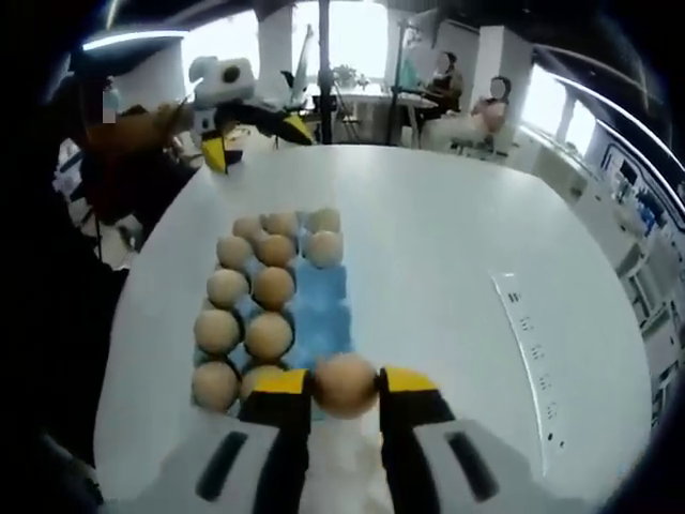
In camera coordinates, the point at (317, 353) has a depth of 17.5 centimetres.
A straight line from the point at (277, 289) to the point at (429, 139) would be 215.5 centimetres long.
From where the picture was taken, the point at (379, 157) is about 49.7 centimetres away.
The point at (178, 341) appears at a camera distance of 18.8 centimetres.
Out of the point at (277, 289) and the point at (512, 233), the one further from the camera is the point at (512, 233).
